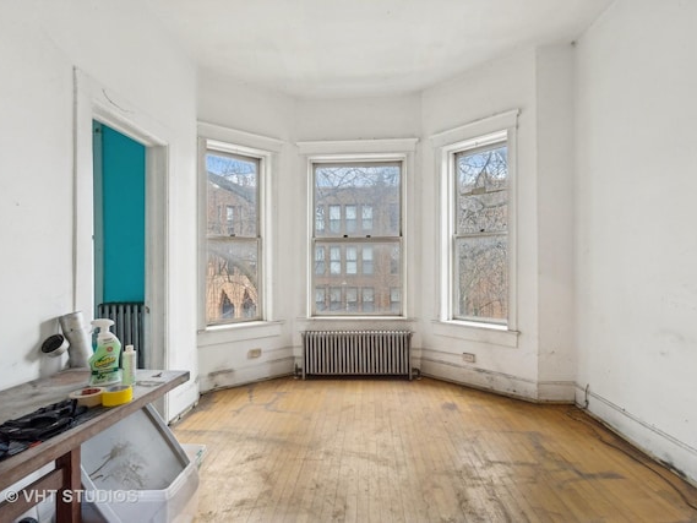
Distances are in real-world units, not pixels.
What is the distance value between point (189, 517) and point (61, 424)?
1036 mm

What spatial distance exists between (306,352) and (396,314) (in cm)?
109

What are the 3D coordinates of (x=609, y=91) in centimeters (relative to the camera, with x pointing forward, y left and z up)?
(318, -198, 129)

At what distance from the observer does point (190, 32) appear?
3.45 m

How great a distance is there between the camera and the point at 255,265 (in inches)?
181

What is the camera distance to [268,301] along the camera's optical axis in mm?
4628

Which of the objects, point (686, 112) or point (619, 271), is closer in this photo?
point (686, 112)

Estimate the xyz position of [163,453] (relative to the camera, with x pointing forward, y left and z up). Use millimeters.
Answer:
(2134, 923, -960)

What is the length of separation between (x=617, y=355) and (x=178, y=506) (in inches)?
119

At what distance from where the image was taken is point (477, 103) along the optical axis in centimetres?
420

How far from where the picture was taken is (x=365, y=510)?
2175 millimetres

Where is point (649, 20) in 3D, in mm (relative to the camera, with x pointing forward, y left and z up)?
(2752, -1977, 1583)

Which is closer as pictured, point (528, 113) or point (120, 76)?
point (120, 76)

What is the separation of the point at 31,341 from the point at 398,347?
336 centimetres

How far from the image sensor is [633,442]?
2.88 metres

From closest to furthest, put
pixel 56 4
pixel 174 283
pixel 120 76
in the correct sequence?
1. pixel 56 4
2. pixel 120 76
3. pixel 174 283

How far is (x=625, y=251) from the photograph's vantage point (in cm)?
301

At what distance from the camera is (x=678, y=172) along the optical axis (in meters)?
2.51

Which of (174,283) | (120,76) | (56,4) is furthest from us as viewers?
(174,283)

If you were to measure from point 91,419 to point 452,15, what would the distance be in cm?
346

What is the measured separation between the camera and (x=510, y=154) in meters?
3.95

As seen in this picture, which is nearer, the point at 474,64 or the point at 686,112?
the point at 686,112

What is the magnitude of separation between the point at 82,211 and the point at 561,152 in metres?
3.65
